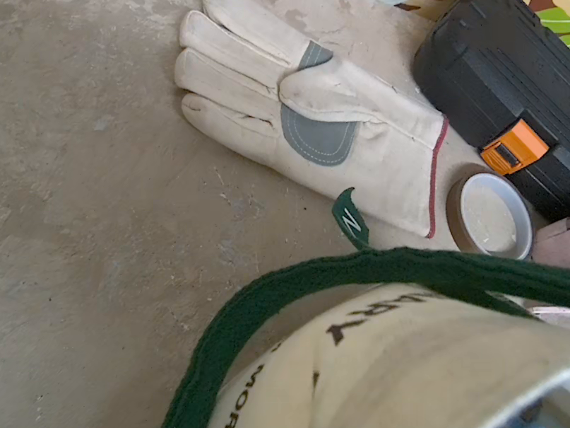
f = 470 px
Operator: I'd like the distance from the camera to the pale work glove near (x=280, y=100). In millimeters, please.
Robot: Approximately 383 millimeters.
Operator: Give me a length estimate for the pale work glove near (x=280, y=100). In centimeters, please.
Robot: around 24.5 centimeters
